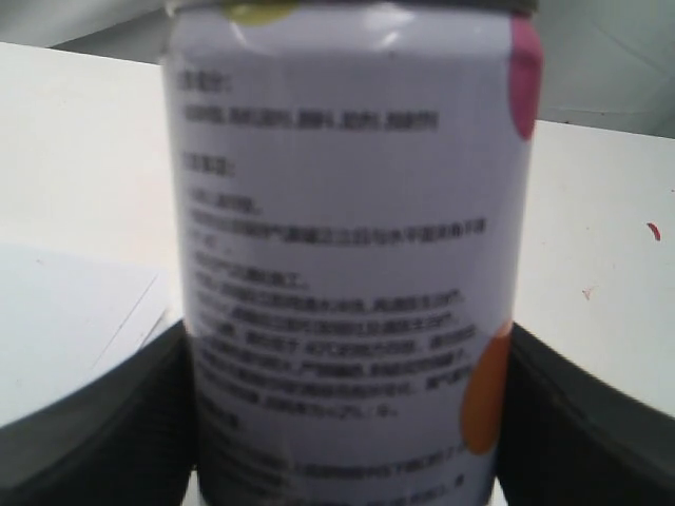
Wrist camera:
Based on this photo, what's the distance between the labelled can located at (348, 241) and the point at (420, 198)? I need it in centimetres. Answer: roughly 1 cm
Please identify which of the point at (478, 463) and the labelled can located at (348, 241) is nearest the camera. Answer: The labelled can located at (348, 241).
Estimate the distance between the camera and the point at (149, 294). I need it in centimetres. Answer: It's 22 cm away.
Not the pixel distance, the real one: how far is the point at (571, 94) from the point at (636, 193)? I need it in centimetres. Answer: Looks like 40 cm.
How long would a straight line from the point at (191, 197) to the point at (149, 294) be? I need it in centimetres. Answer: They're about 15 cm apart.
